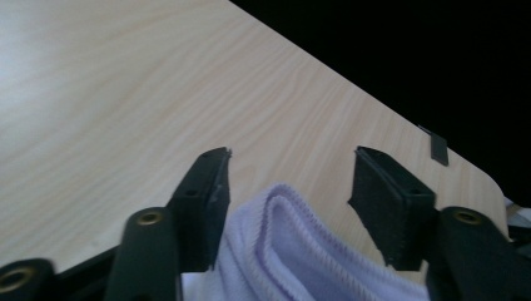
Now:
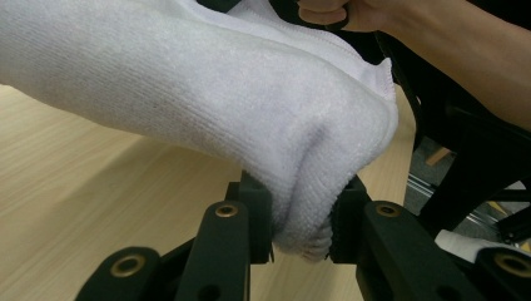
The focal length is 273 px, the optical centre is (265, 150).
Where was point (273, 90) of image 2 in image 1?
out of view
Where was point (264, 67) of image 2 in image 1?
out of view
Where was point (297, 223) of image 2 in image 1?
moved
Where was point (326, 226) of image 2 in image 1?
moved
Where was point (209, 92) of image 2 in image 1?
out of view
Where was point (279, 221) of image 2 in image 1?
moved
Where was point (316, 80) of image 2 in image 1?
out of view
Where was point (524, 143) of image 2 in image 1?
out of view
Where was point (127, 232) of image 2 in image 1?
out of view
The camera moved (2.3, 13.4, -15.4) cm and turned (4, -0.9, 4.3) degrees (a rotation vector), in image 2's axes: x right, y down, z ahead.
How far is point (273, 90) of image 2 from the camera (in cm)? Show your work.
In image 1: out of view, so can't triangulate
Depth ≈ 9.0 cm
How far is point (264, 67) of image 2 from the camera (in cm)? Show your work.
In image 1: out of view, so can't triangulate
Depth ≈ 9.2 cm
